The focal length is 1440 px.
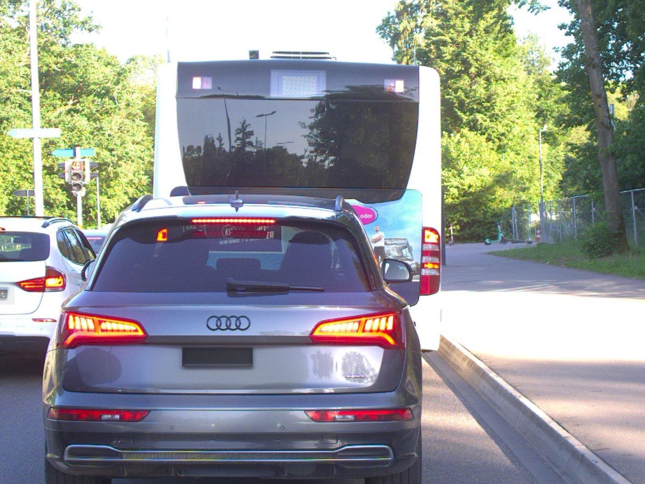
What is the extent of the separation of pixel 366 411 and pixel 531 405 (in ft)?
14.3

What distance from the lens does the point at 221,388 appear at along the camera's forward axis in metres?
6.54

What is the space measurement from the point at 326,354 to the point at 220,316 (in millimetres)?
517

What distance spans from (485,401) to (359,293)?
18.8 ft

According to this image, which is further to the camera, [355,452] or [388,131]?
[388,131]

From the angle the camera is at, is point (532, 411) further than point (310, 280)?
Yes

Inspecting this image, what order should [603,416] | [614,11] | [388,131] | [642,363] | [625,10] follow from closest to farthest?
1. [603,416]
2. [388,131]
3. [642,363]
4. [625,10]
5. [614,11]

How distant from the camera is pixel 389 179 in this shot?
12.3 m

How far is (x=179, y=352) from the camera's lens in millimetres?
6573

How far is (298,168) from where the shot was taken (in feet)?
40.4

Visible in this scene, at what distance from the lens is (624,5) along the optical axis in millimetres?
43905

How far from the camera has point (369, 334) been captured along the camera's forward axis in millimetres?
6703

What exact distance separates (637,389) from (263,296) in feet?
18.0

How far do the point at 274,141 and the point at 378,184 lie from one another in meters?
0.97

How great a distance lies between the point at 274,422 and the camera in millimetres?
6521

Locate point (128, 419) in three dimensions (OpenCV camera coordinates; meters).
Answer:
(-0.88, 0.80, 6.50)

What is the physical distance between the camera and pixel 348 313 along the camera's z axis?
261 inches

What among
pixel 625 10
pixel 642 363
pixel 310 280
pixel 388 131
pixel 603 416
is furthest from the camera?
pixel 625 10

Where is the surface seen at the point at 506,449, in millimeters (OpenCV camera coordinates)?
(1239, 1390, 9713)

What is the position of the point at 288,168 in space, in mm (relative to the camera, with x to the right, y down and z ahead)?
(-288, -624, 12321)

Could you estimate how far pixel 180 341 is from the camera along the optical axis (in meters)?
6.57

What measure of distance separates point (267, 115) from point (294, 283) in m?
5.91

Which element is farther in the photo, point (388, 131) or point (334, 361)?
point (388, 131)
